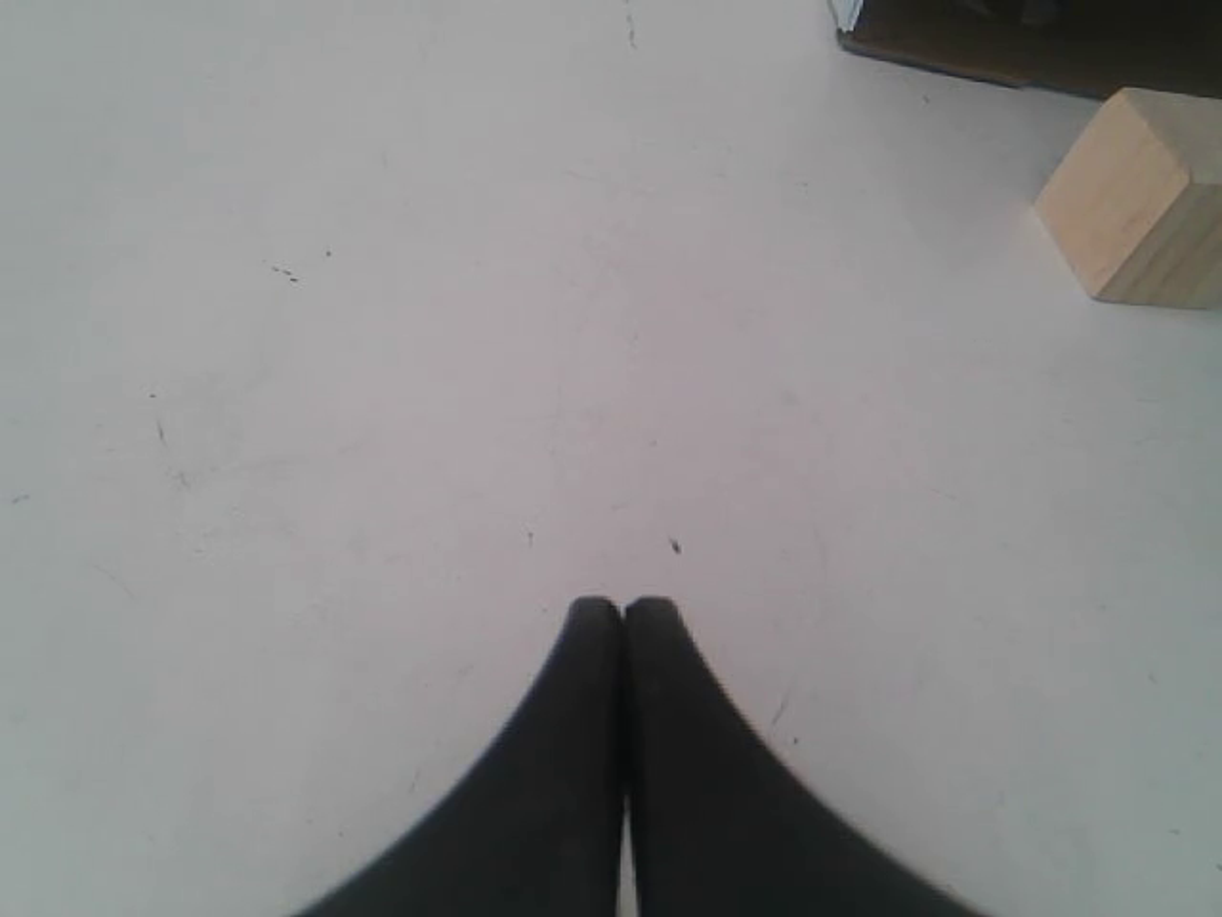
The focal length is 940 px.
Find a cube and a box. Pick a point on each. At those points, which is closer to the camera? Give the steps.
Cube: at (1142, 195), depth ~ 40.2 cm
Box: at (995, 48), depth ~ 53.7 cm
Comparison: 40.2 < 53.7
Closer: cube
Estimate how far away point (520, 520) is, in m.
0.28
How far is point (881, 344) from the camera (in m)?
0.37
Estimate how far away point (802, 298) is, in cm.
38.2
